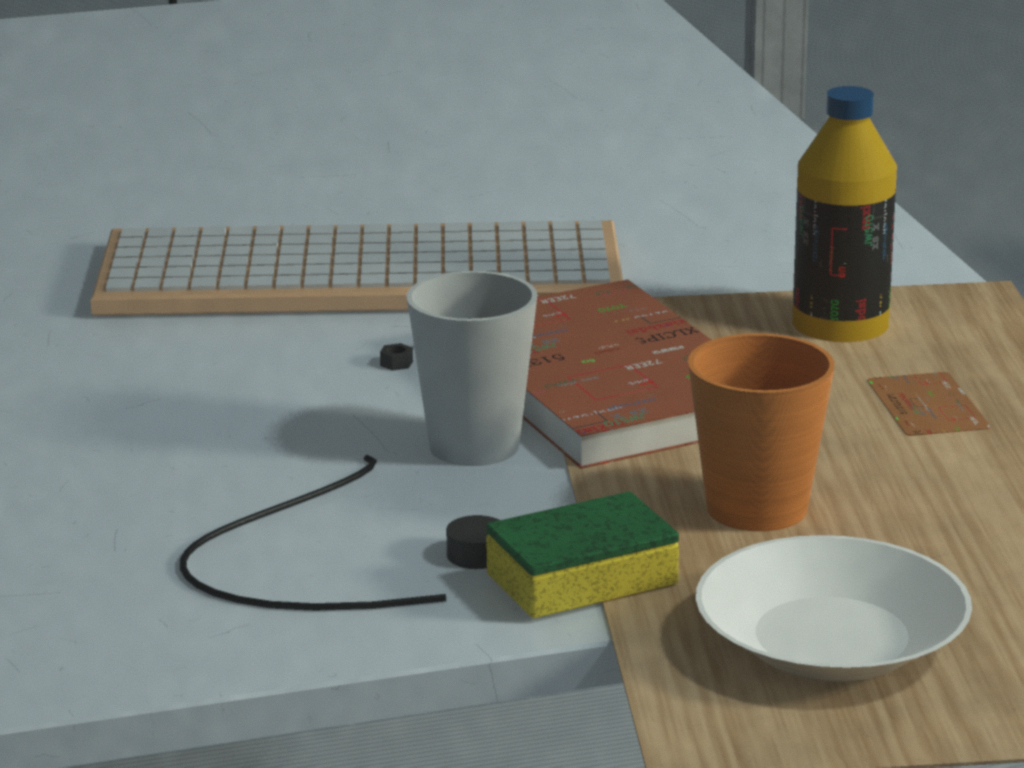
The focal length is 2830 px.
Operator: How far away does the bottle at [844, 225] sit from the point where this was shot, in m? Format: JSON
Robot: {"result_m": 1.81}
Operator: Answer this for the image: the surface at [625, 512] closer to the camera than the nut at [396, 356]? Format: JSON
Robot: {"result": true}
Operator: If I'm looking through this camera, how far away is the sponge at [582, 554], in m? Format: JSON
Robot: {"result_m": 1.51}
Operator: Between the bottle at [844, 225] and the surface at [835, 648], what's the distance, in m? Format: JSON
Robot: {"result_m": 0.42}
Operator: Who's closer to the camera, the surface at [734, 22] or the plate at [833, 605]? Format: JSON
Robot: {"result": "plate at [833, 605]"}
